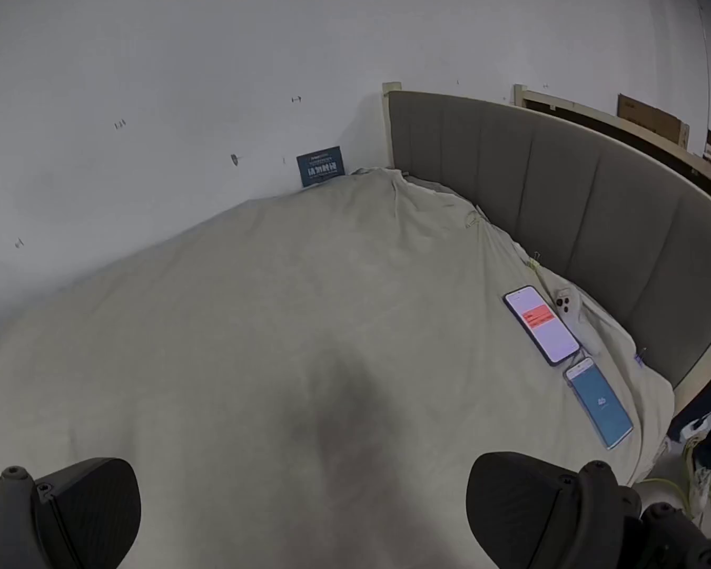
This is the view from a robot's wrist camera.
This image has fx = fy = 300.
1. More than 20 cm between the camera and the spot at x=220, y=463? Answer yes or no.
Yes
2. More than 200 cm between the camera and the spot at x=134, y=239? Answer yes or no.
No
3. More than 40 cm between the camera and the spot at x=292, y=54? Answer yes or no.
Yes
4. More than 20 cm between the camera and the spot at x=258, y=563? Answer yes or no.
Yes
